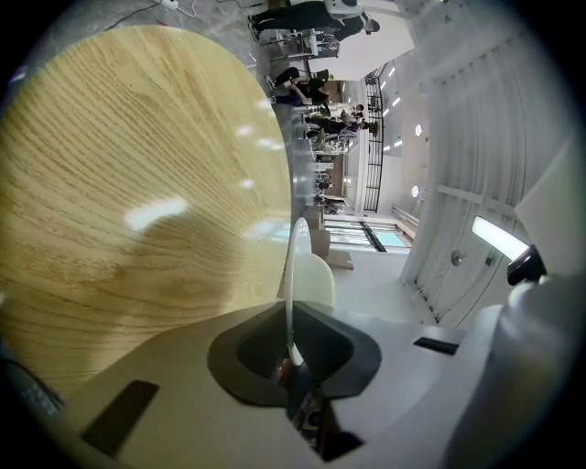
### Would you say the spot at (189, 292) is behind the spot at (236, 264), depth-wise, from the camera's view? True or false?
False.

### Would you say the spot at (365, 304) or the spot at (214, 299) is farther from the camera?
The spot at (365, 304).

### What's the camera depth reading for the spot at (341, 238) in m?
~4.8 m.

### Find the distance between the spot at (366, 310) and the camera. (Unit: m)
~1.9 m.

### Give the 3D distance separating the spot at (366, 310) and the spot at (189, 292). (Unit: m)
~2.6 m.

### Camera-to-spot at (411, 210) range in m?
~5.2 m.

